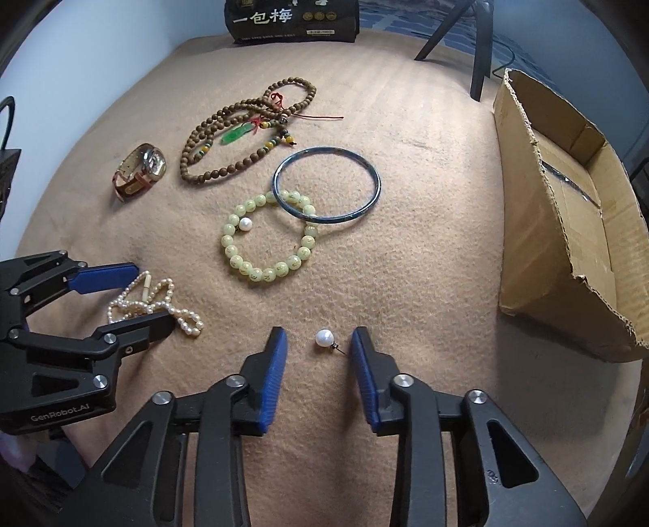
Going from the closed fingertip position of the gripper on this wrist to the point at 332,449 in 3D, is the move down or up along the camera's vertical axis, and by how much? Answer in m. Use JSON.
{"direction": "down", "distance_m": 0.054}

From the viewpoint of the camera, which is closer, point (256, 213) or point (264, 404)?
point (264, 404)

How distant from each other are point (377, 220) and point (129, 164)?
245mm

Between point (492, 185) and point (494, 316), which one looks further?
point (492, 185)

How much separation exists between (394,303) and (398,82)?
25.2cm

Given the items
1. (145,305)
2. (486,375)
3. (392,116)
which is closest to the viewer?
(486,375)

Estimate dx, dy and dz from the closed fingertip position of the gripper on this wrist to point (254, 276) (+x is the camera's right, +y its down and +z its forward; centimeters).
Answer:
(-3.7, -3.3, 0.5)

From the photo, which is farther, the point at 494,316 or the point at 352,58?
the point at 352,58

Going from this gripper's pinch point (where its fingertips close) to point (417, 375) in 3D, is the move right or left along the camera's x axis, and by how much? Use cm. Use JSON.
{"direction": "right", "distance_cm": 4.8}

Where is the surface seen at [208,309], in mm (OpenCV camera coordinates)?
(-64, 23, 133)

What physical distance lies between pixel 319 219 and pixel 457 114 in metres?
0.195

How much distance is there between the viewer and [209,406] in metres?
0.061

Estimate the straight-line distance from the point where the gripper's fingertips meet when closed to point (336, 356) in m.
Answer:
0.014

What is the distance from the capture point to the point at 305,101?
190 mm

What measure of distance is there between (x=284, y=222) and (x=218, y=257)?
0.151ft

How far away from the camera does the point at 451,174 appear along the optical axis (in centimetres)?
15.6

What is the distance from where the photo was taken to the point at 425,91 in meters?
0.205

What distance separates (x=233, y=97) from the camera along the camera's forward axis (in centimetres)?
22.1

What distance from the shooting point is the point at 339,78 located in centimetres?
22.0

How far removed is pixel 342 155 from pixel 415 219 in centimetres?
7.1

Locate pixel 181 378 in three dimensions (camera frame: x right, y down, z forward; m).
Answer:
(-0.080, 0.064, 0.119)

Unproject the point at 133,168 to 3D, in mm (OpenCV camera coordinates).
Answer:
(-193, -105, 190)

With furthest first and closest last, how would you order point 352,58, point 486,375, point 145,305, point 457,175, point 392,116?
point 352,58, point 392,116, point 457,175, point 145,305, point 486,375

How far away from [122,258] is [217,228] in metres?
0.092

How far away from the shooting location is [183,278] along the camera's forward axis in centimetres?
14.2

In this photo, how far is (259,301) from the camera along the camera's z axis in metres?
0.133

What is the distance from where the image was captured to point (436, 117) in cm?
18.4
